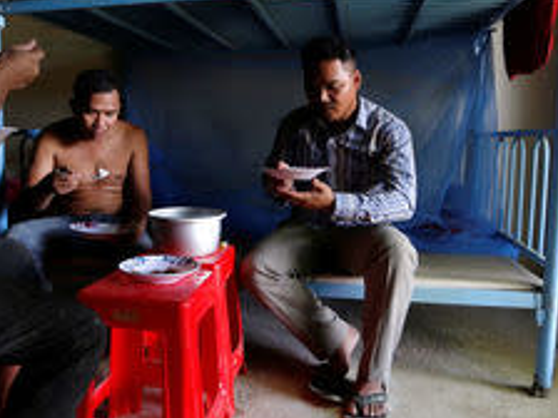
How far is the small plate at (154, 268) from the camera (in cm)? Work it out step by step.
Edges: (118, 268), (200, 268)
Real size: about 23.4 cm
Apparent size = 200 - 118 = 82 px
Focal length: about 510 px
Depth = focal length * real size / apparent size = 510 * 23.4 / 82 = 145.5 cm
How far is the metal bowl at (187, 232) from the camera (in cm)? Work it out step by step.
Edges: (147, 230), (222, 230)
Real size: about 23.4 cm
Apparent size = 222 - 147 = 75 px
Depth = focal length * real size / apparent size = 510 * 23.4 / 75 = 159.1 cm
